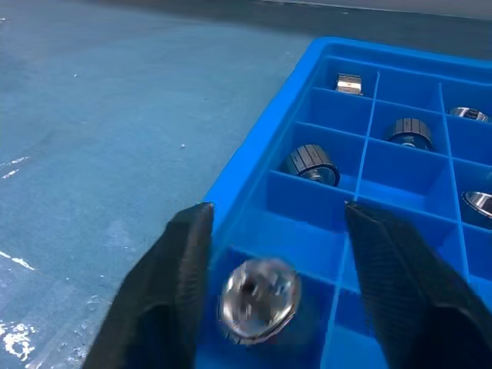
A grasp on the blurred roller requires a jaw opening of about 31 mm.
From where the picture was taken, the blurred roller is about 119 mm away.
